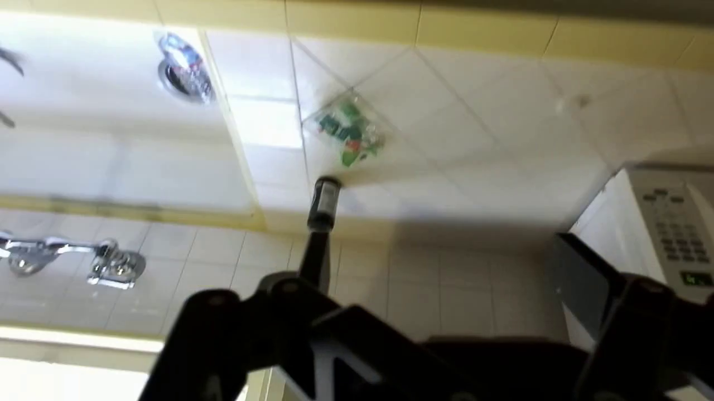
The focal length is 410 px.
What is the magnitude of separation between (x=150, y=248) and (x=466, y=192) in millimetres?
668

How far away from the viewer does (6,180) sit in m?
0.884

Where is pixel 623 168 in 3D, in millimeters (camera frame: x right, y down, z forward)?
(396, -50, 616)

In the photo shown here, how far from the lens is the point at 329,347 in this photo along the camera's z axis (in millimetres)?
91

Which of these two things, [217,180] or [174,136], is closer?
[174,136]

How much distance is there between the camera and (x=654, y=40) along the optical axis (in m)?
0.423

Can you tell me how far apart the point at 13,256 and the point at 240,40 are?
687mm

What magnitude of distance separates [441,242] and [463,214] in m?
0.120

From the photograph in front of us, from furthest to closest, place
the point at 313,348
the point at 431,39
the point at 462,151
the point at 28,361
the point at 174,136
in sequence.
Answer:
the point at 28,361, the point at 174,136, the point at 462,151, the point at 431,39, the point at 313,348

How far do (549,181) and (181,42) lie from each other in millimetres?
591

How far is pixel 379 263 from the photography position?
880 millimetres

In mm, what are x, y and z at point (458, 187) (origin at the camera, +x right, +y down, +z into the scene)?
(172, -23, 712)

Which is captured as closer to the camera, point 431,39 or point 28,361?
point 431,39

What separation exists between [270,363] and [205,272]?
0.805 m

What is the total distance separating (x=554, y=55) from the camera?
44.7cm

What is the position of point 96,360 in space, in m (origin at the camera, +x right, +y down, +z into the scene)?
(-0.503, 0.305, 0.783)

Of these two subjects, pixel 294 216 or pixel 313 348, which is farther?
pixel 294 216

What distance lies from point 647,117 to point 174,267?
0.870 meters

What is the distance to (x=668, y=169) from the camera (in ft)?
2.013

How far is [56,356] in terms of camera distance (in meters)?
0.785

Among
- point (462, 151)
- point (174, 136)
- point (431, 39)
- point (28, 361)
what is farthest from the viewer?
point (28, 361)

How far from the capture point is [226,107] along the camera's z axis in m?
0.607

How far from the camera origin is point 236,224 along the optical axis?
0.909 m
